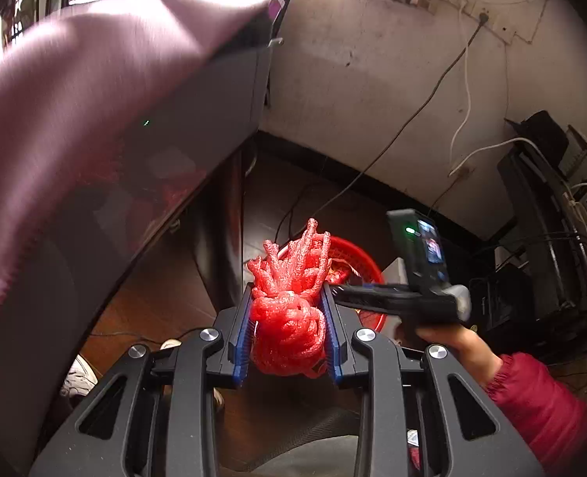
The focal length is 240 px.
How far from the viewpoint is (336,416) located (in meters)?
0.258

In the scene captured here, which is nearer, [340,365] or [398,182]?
[340,365]

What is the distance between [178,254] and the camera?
848 mm

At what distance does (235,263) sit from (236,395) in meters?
0.489

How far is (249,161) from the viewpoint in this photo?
1.100m

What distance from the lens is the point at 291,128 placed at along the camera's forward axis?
0.992 m

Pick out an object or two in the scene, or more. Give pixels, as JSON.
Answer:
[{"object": "red basket", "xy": [366, 268]}, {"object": "purple cloth", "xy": [72, 115]}, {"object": "red foam net", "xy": [288, 311]}]

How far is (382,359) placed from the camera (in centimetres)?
6.4

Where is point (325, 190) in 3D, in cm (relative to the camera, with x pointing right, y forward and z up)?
(15.3, 112.5, 22.9)

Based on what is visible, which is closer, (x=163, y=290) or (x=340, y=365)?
(x=340, y=365)

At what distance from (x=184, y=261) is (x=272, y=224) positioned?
385 mm

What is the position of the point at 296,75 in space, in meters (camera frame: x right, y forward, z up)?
(0.017, 0.795, 0.644)

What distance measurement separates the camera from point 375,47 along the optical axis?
23.99 inches

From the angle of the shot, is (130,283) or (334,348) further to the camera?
(130,283)

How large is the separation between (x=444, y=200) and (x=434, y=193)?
2.74 inches

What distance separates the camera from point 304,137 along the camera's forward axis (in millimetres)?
1006

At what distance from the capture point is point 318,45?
672 millimetres

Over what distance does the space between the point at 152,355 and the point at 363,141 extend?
1.029m
